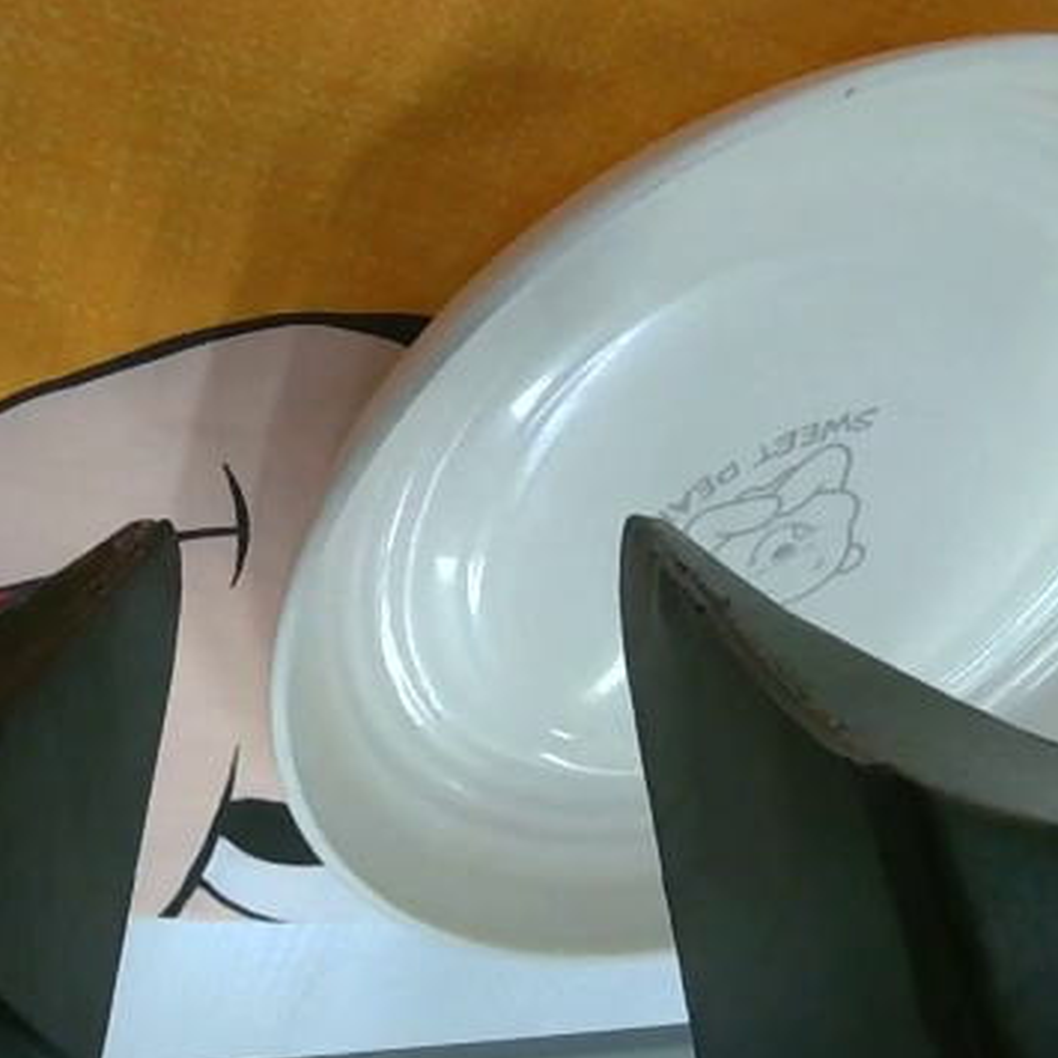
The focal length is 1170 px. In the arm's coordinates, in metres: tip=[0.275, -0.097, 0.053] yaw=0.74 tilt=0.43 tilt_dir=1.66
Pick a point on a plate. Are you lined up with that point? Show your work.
Plate: pixel (850, 430)
Where the gripper would land: (357, 465)
Error right in the image ≈ 0.093 m
Error up in the image ≈ -0.018 m, after correcting for the viewing angle (in raw pixels, the point is above the landing spot)
Image right, in the arm's axes = (cos(yaw), sin(yaw)) = (cos(0.74), sin(0.74)) = (0.738, 0.674)
Image up, in the arm's axes = (-sin(yaw), cos(yaw)) = (-0.674, 0.738)
Move = error right × image right + error up × image up = 0.093 × (0.738, 0.674) + (-0.018) × (-0.674, 0.738) = (0.081, 0.049) m
Target = tip + move = (0.275, -0.097) + (0.081, 0.049) = (0.356, -0.048) m
Distance to move = √(0.081² + 0.049²) = 0.095 m
Lined up (within 0.02 m)? 0.095 ≥ 0.02, so no
